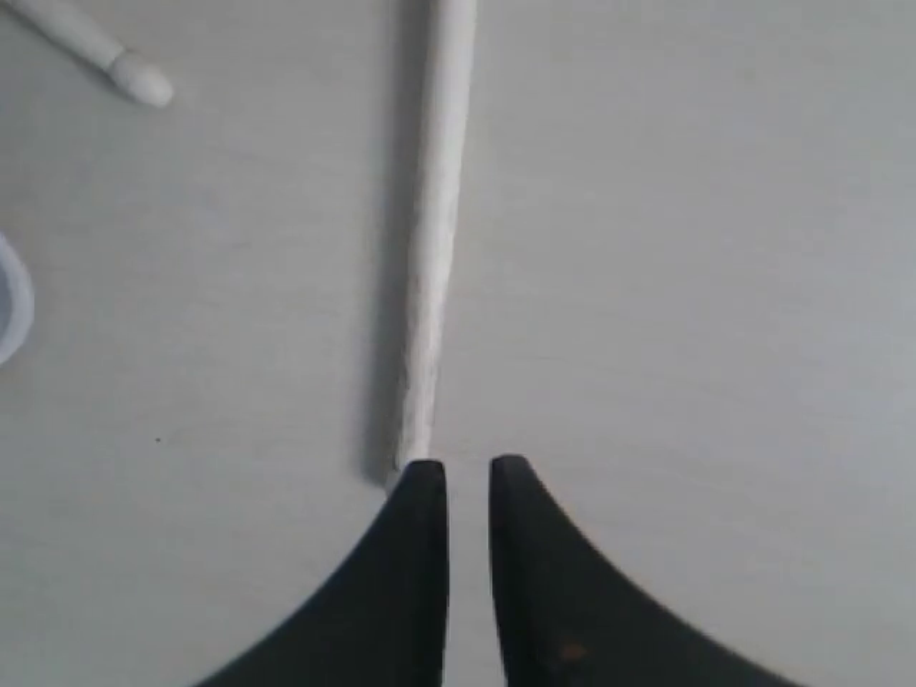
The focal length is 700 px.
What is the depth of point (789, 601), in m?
0.26
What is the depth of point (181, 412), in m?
0.27
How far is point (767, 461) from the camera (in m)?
0.25
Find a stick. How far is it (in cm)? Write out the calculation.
Location: (447, 96)
Endpoints: (411, 236), (453, 240)
Size in the image = sqrt((453 - 411)^2 + (240 - 236)^2) = 42 px
True size ≈ 1.4 cm
Depth = focal length * true size / size in the image = 700 * 1.4 / 42 = 23.3 cm
